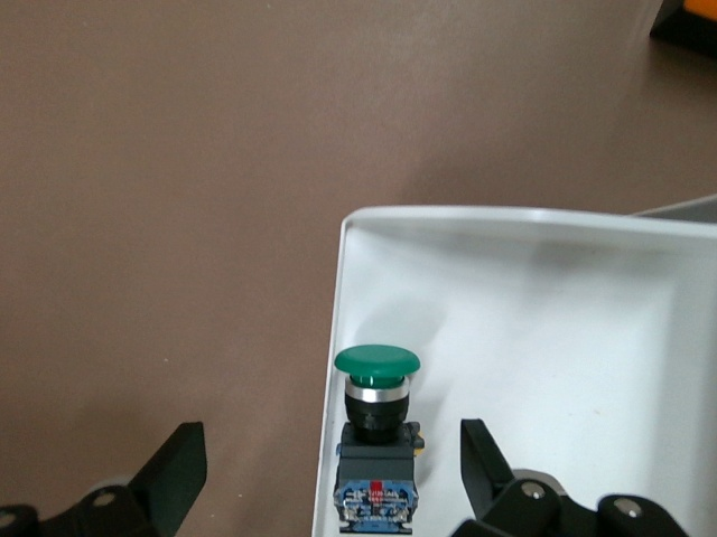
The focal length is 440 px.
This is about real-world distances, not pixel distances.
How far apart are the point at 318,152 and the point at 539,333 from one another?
0.597 ft

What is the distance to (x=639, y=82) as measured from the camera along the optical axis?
288 mm

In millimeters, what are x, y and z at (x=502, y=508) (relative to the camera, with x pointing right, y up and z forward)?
(32, -54, 97)

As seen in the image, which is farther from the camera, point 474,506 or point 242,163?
point 242,163

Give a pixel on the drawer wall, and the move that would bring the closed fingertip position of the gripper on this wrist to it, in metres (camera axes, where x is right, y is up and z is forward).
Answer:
[504,219], offset (0.065, 0.079, -0.001)

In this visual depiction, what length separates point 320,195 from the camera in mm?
298

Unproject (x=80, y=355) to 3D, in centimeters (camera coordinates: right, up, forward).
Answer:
(-20.0, -6.1, 30.6)

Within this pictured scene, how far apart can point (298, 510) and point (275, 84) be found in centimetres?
29.9

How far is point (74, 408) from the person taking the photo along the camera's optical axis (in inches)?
12.12

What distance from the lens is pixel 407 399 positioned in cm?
19.2

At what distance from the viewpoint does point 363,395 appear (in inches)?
7.26

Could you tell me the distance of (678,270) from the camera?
7.80 inches

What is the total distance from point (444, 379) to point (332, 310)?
0.350 feet

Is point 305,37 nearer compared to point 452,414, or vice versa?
point 452,414

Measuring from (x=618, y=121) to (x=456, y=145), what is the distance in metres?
0.11

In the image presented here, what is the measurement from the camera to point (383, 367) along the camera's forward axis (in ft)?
0.60

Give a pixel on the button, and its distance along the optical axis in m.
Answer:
[376,431], 0.186 m

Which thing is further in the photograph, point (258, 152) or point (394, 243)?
point (258, 152)

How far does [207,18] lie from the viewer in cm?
29.7
